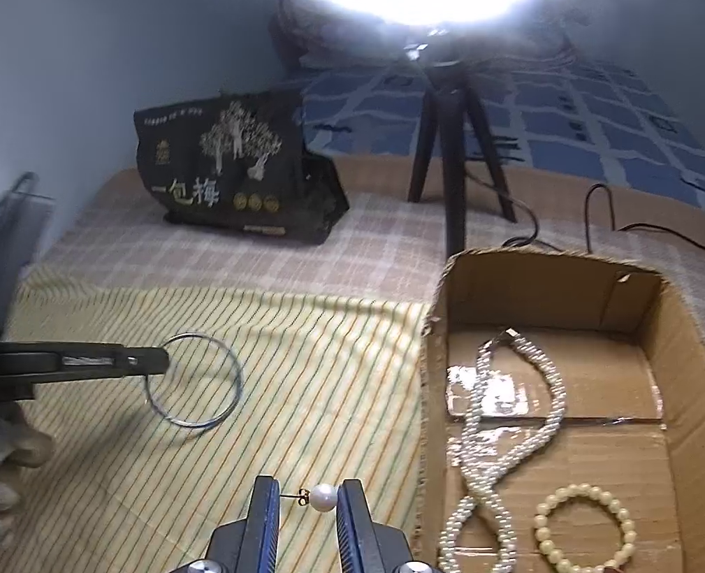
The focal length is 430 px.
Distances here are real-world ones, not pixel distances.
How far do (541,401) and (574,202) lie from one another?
27.6 cm

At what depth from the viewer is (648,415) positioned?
227 mm

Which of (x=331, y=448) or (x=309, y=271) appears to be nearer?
(x=331, y=448)

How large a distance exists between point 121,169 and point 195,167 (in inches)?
12.66

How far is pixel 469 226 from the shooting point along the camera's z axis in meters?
0.410

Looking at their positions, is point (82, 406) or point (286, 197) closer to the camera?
point (82, 406)

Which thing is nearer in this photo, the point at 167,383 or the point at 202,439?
the point at 202,439

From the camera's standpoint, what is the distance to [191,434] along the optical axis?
0.266m

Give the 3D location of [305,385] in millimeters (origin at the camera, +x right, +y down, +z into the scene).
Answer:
(-32, 67, 285)

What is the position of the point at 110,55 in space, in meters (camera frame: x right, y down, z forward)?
(-0.377, -0.414, 0.563)

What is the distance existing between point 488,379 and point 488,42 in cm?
94.6

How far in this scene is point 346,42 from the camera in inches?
38.45

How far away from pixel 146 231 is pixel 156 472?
331mm

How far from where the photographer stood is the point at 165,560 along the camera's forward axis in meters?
0.199

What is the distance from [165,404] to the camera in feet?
0.944

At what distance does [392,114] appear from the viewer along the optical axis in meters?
0.695

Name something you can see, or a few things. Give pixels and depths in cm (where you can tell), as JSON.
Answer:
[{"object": "bangle", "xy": [230, 358]}, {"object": "cream bead bracelet", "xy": [586, 524]}, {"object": "tripod", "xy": [452, 122], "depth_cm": 32.0}, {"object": "pearl stud earring", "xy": [323, 497], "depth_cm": 13.8}, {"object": "black snack bag", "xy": [232, 171], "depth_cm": 40.1}, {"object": "long pearl necklace", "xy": [508, 409]}]

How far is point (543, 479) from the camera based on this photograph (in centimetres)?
21.0
